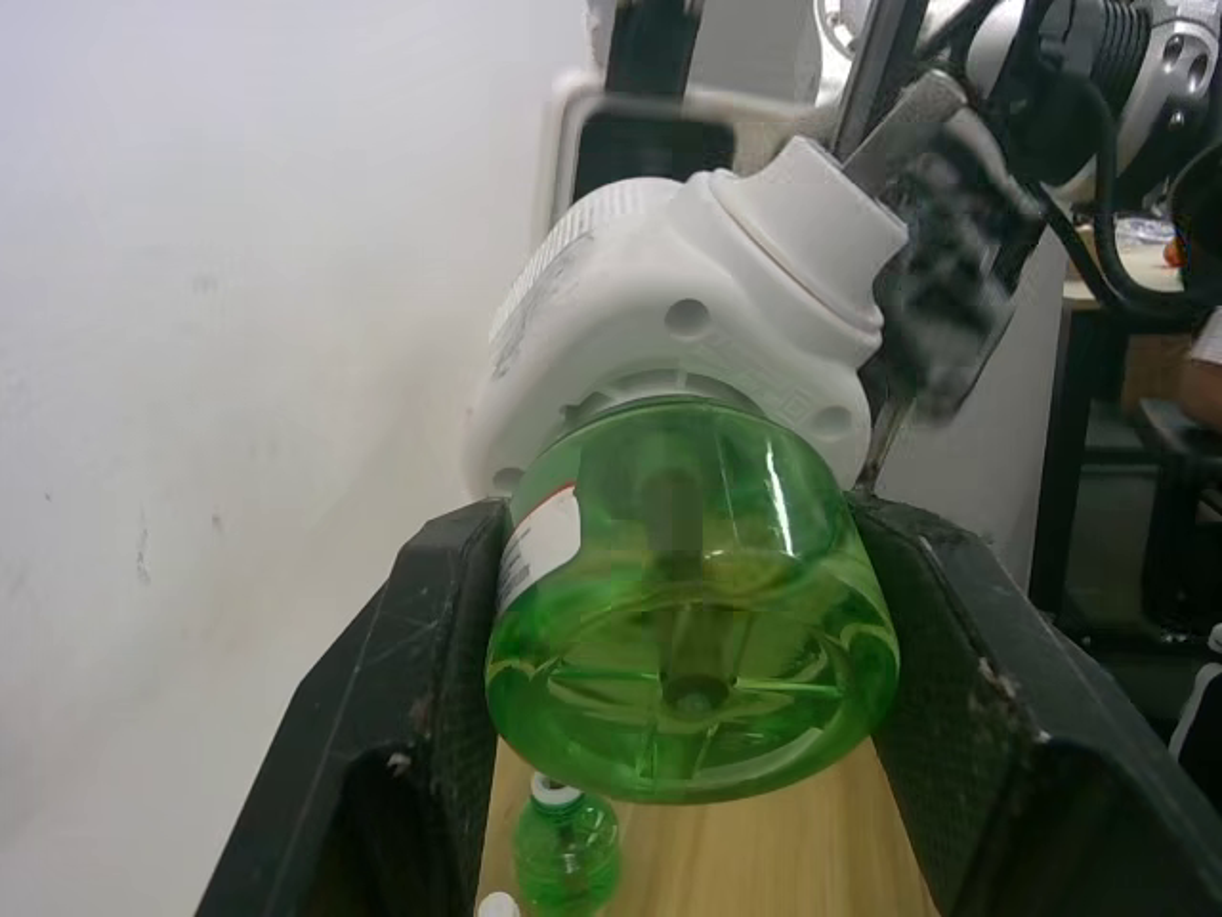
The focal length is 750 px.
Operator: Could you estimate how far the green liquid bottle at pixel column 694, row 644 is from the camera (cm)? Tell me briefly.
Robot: It's roughly 7.1cm from the lens.
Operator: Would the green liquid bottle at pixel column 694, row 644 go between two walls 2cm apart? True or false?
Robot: false
